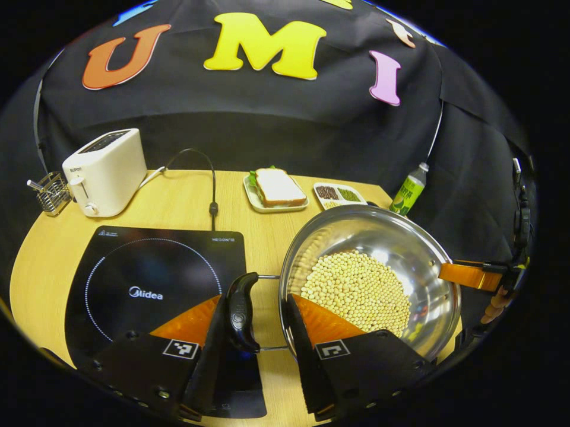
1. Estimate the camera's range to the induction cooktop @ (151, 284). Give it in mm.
176 mm
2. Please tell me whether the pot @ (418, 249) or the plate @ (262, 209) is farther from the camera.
the plate
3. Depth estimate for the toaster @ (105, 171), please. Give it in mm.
220 mm
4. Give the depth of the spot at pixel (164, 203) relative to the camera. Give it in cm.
35.8 cm
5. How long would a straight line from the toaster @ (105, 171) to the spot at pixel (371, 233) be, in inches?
18.3 in
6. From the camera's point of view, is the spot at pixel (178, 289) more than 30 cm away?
nope
